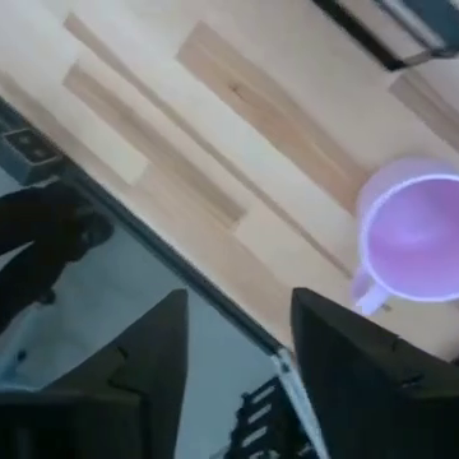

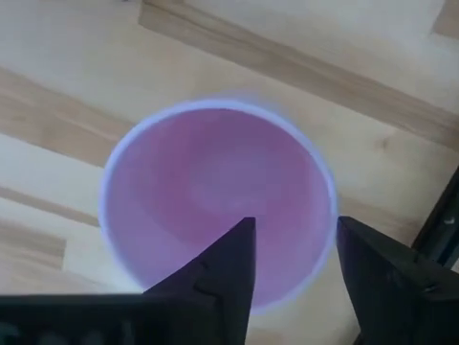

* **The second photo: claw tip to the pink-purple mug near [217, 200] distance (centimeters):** 8.6
